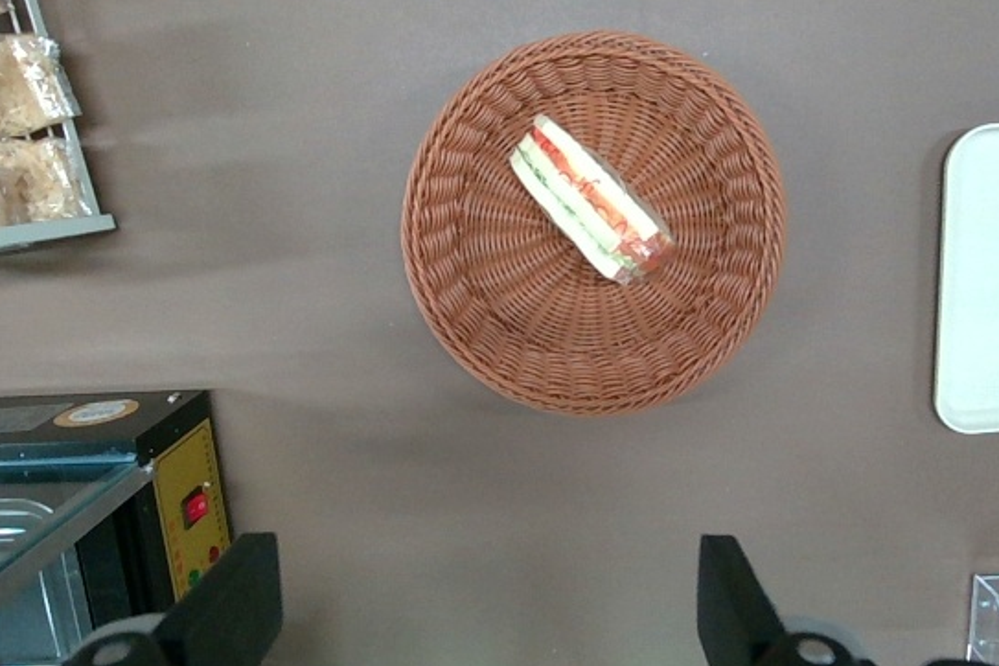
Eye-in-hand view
1. Which way is the sandwich from the gripper, left or right?
Right.
2. how far forward must the claw go to be level with the sandwich
Give it in inches.
13.7 inches.
3. In the end effector frame, what up/down move lines me up with the sandwich (inches)?
Up 3.0 inches.
4. What advance is still needed to bring the fingertips level with the basket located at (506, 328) (inches)?
17.5 inches.
